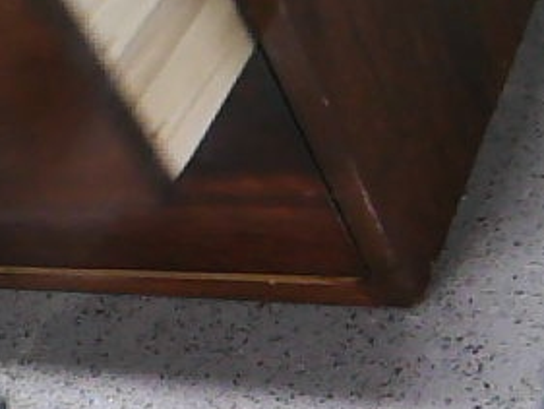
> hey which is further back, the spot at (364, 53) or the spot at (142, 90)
the spot at (364, 53)
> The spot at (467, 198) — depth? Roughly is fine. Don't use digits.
fourteen inches
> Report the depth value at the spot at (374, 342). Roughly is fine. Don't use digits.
thirteen inches
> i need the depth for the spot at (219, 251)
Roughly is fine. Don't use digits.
fourteen inches
